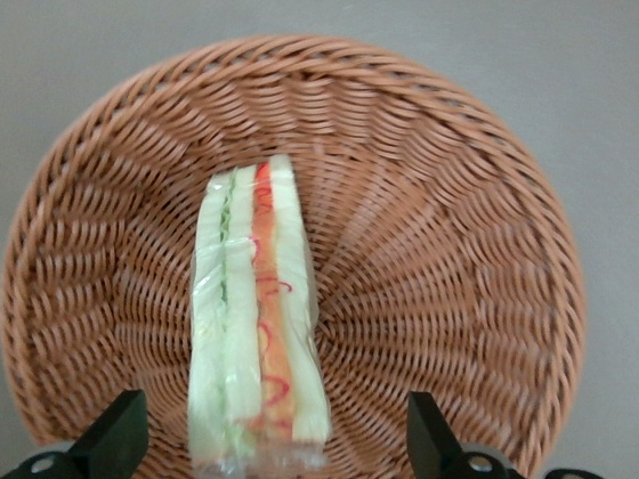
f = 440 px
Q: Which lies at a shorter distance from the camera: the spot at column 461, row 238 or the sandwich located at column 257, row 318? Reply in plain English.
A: Between the spot at column 461, row 238 and the sandwich located at column 257, row 318, the one closer to the camera is the sandwich located at column 257, row 318.
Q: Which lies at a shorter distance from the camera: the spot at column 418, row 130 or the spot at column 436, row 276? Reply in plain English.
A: Between the spot at column 418, row 130 and the spot at column 436, row 276, the one closer to the camera is the spot at column 418, row 130.
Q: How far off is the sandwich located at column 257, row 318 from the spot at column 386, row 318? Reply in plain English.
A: The segment joining the spot at column 386, row 318 and the sandwich located at column 257, row 318 has a length of 11.3 cm.
